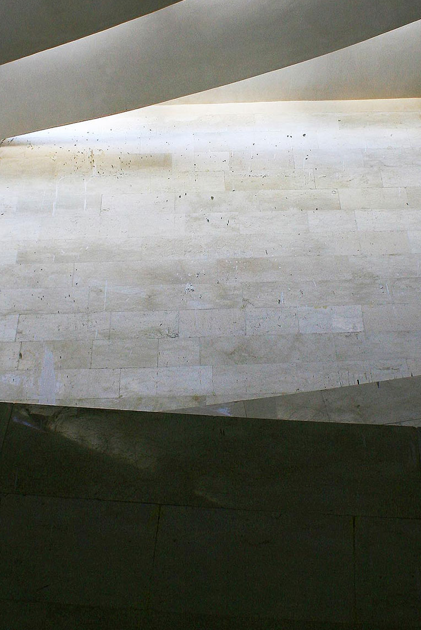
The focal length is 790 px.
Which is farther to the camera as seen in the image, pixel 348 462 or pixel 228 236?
pixel 228 236

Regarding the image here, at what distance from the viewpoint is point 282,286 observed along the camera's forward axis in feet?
36.7

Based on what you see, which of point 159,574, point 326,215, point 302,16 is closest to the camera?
point 159,574

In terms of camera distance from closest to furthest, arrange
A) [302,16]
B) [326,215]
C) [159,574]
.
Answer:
1. [159,574]
2. [302,16]
3. [326,215]

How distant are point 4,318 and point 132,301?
5.80 ft

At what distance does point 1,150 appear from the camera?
12.8 m

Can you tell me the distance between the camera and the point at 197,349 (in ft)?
35.2

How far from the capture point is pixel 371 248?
11.5 metres

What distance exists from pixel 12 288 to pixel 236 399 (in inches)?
142

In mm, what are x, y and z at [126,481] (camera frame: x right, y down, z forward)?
(-451, 890, 4365)

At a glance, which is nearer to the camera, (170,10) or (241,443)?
(241,443)

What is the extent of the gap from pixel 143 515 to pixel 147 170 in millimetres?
8775

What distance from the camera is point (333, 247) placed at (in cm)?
1147

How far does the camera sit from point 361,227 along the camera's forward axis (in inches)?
459

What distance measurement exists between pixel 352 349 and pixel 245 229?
2472mm

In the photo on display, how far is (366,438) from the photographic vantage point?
14.6 feet

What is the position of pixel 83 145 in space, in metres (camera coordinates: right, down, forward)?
(-2.05, -2.75, 12.74)

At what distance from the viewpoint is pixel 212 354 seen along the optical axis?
1067 centimetres

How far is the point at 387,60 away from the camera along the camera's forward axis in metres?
12.2

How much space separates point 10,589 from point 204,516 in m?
1.01

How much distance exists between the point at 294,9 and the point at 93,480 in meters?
7.56

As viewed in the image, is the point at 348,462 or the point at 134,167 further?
the point at 134,167

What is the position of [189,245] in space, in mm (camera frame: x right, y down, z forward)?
(-301, -1028, 11612)
